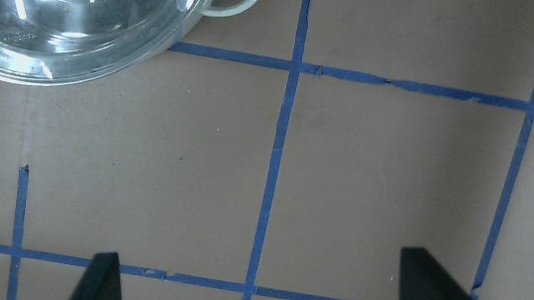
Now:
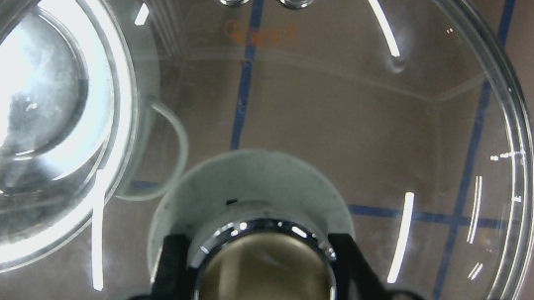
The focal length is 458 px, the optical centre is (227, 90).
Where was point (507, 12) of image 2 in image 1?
out of view
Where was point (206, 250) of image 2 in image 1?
moved
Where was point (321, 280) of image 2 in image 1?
moved
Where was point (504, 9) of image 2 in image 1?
out of view
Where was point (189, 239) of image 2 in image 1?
moved
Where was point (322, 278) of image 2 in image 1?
moved
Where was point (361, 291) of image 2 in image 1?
on the gripper
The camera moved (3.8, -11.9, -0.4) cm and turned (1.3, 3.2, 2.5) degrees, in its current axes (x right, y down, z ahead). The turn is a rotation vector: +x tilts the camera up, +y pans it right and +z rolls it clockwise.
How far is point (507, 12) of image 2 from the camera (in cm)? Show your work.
Same point in image 1: out of view, so can't triangulate
Depth ≈ 43.0 cm
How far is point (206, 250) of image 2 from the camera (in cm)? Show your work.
Same point in image 1: it moved, so can't triangulate
Depth ≈ 13.2 cm
